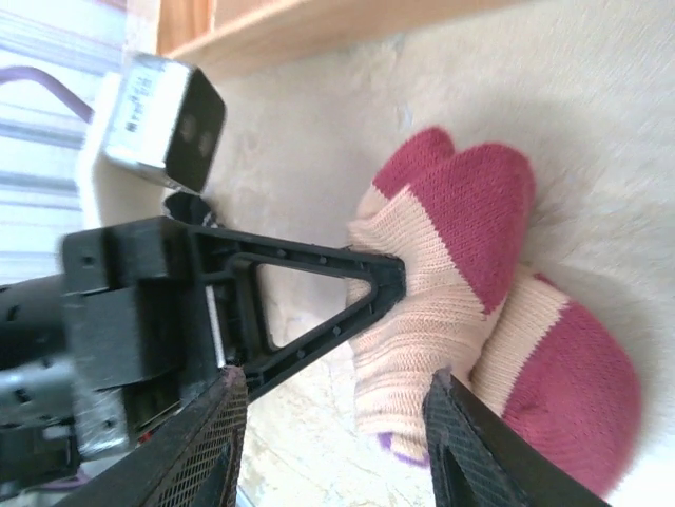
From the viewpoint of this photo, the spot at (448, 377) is 87 mm away.
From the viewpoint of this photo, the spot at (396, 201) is 138 mm away.
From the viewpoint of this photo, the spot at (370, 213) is 151 mm away.
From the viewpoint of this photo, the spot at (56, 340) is 124 mm away.
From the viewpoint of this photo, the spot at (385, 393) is 133 mm away.
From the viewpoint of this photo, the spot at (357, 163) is 221 mm away.
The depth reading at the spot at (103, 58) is 602 mm.
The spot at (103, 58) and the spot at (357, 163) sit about 568 mm from each other.
